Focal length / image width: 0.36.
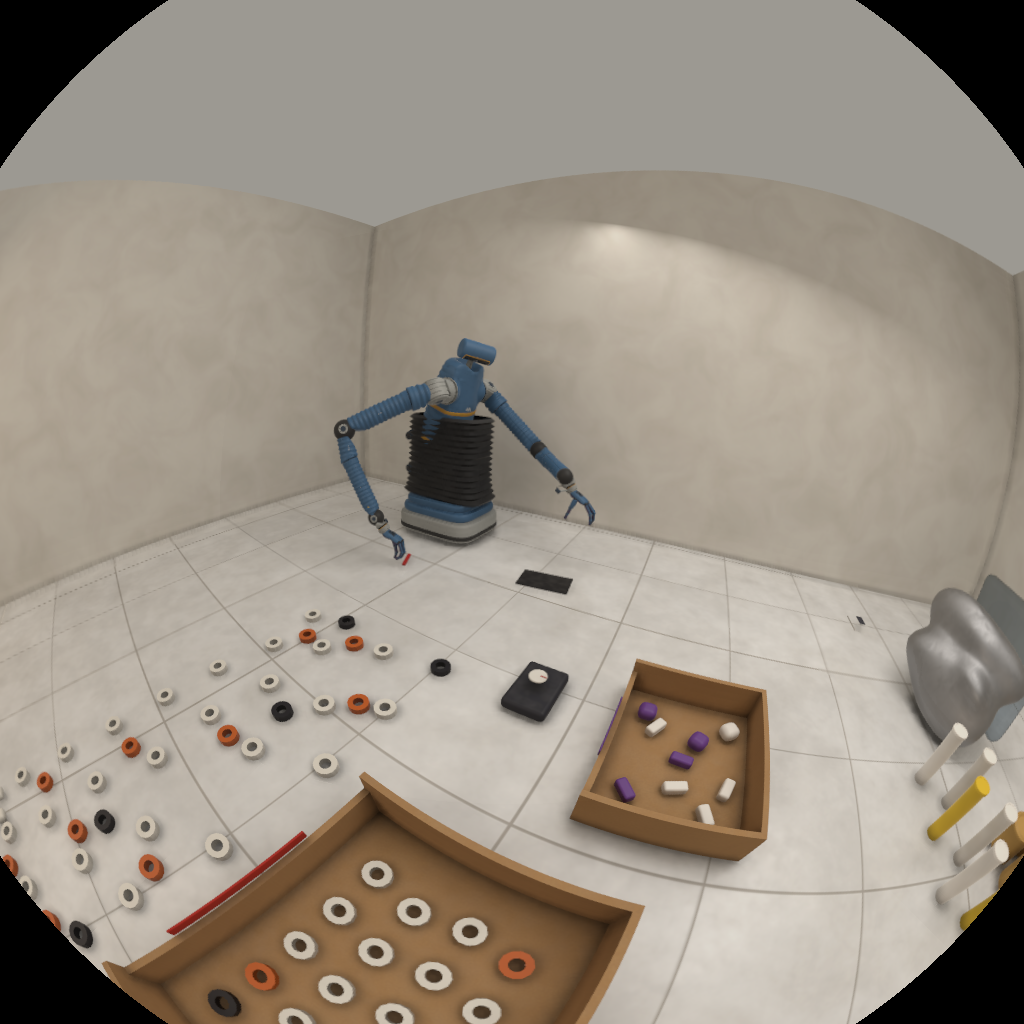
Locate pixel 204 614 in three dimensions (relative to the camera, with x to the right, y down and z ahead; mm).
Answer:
(-1396, 465, 1238)

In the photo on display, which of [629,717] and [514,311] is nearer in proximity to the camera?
[629,717]

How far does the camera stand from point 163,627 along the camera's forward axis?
107.7 cm

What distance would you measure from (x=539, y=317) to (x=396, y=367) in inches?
55.60

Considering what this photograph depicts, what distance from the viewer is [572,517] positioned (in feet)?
8.657

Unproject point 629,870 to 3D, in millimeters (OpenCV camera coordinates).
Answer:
(265, 809, 529)

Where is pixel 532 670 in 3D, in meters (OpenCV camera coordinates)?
(0.068, 0.528, 1.162)

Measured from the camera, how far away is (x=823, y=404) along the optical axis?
161.4 centimetres

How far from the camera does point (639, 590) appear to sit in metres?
1.773

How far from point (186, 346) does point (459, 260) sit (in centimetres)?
217.1

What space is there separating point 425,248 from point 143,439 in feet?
8.736

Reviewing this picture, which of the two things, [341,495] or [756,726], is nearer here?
[756,726]

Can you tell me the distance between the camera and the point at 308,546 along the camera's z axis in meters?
2.003

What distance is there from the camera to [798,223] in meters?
1.304

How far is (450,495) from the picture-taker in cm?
213.6

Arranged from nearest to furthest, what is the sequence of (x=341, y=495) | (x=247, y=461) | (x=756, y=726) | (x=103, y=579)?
(x=756, y=726), (x=103, y=579), (x=247, y=461), (x=341, y=495)

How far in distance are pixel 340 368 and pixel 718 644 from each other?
11.490 ft

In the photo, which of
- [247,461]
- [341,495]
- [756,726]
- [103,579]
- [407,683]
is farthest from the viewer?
[341,495]

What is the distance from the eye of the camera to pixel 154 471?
169.8cm

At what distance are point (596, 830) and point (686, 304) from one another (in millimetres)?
2528

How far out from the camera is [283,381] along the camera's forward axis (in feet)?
8.250

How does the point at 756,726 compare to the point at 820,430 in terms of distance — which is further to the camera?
the point at 820,430

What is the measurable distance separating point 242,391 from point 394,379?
135.4 centimetres
